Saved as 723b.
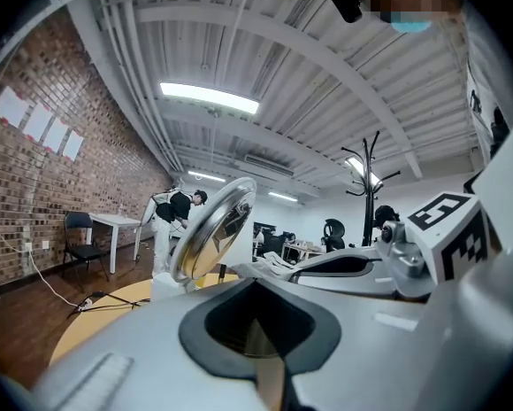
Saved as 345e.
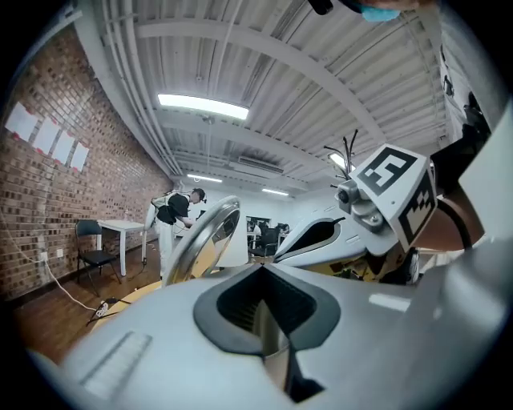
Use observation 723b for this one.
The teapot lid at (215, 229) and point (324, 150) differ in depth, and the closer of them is the teapot lid at (215, 229).
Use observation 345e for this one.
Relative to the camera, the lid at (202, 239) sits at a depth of 0.09 m.
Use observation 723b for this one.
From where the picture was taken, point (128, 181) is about 2.07 m away.
